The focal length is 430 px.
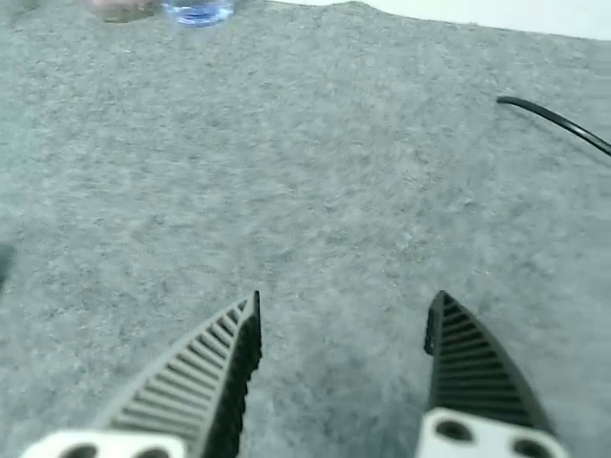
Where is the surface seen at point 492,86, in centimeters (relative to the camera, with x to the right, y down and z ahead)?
(14.3, -10.9, 32.7)

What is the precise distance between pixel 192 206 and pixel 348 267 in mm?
97

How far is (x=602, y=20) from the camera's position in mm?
361

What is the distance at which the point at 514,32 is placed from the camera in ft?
1.243

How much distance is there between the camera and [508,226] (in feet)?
0.797

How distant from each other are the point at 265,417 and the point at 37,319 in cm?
11.9

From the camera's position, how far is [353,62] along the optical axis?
344 mm

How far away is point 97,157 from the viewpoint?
0.272 meters

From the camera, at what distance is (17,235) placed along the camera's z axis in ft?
0.769

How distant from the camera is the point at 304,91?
1.048 ft

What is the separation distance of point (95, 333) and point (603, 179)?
0.986 feet

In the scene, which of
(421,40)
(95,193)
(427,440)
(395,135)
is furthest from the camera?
(421,40)

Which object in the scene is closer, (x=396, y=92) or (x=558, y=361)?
(x=558, y=361)

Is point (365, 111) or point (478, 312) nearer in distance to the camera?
point (478, 312)

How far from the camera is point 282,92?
1.044 feet

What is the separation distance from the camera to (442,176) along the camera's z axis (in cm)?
26.6

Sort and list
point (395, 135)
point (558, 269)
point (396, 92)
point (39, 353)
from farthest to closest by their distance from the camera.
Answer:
point (396, 92), point (395, 135), point (558, 269), point (39, 353)

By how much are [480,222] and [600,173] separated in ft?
0.314

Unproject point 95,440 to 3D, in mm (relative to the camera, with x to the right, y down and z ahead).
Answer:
(-35, 35, 72)

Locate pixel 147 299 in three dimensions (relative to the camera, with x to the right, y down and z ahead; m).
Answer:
(-0.076, 0.034, 0.211)

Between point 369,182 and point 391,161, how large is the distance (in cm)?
2.4

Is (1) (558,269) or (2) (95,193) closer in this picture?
(1) (558,269)

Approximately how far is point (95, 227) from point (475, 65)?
11.92 inches
